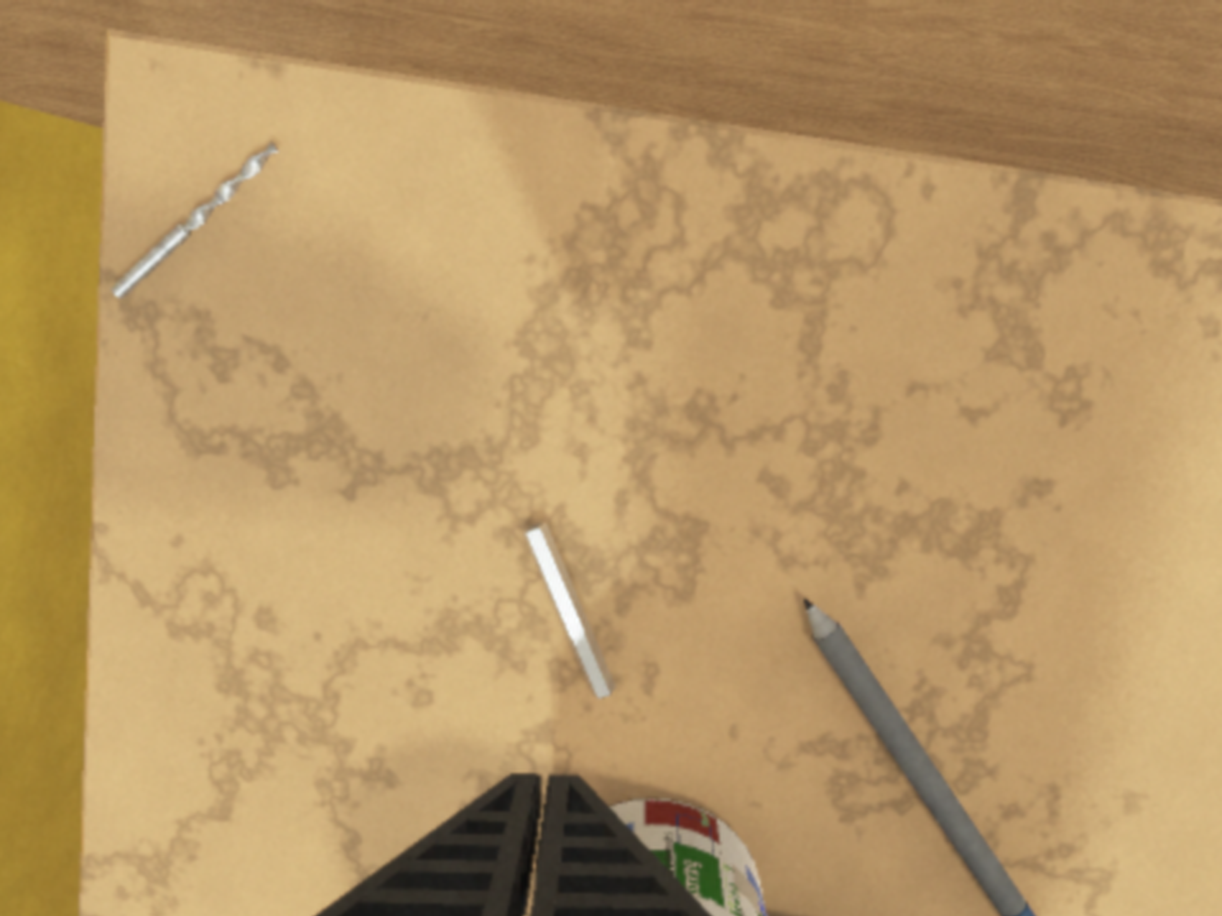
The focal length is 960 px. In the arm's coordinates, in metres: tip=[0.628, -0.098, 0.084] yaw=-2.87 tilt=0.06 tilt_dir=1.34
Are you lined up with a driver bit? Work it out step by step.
Driver bit: pixel (570, 611)
Going straight down, the gripper lands at: (583, 580)
Offset right in the picture ≈ -0.004 m
Offset up in the picture ≈ -0.007 m
Picture right, in the arm's axes = (cos(yaw), sin(yaw)) = (cos(-2.87), sin(-2.87)) = (-0.963, -0.268)
Picture up, in the arm's axes = (-sin(yaw), cos(yaw)) = (0.268, -0.963)
Move = offset right × picture right + offset up × picture up = -0.004 × (-0.963, -0.268) + (-0.007) × (0.268, -0.963) = (0.002, 0.008) m
Goal = tip + move = (0.628, -0.098) + (0.002, 0.008) = (0.630, -0.090) m
Distance to move = √(0.002² + 0.008²) = 0.008 m
Lined up (within 0.02 m)? 0.008 < 0.02, so yes
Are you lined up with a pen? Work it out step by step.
Pen: pixel (924, 776)
Going straight down, the gripper lands at: (583, 580)
Offset right in the picture ≈ 0.101 m
Offset up in the picture ≈ -0.054 m
Picture right, in the arm's axes = (cos(yaw), sin(yaw)) = (cos(-2.87), sin(-2.87)) = (-0.963, -0.268)
Picture up, in the arm's axes = (-sin(yaw), cos(yaw)) = (0.268, -0.963)
Move = offset right × picture right + offset up × picture up = 0.101 × (-0.963, -0.268) + (-0.054) × (0.268, -0.963) = (-0.112, 0.025) m
Goal = tip + move = (0.628, -0.098) + (-0.112, 0.025) = (0.516, -0.073) m
Distance to move = √((-0.112)² + 0.025²) = 0.115 m
Lined up (within 0.02 m)? 0.115 ≥ 0.02, so no
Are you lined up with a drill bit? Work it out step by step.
Drill bit: pixel (190, 225)
Going straight down, the gripper lands at: (583, 580)
Offset right in the picture ≈ -0.108 m
Offset up in the picture ≈ 0.099 m
Picture right, in the arm's axes = (cos(yaw), sin(yaw)) = (cos(-2.87), sin(-2.87)) = (-0.963, -0.268)
Picture up, in the arm's axes = (-sin(yaw), cos(yaw)) = (0.268, -0.963)
Move = offset right × picture right + offset up × picture up = -0.108 × (-0.963, -0.268) + 0.099 × (0.268, -0.963) = (0.131, -0.066) m
Goal = tip + move = (0.628, -0.098) + (0.131, -0.066) = (0.759, -0.164) m
Distance to move = √(0.131² + (-0.066)²) = 0.147 m
Lined up (within 0.02 m)? 0.147 ≥ 0.02, so no
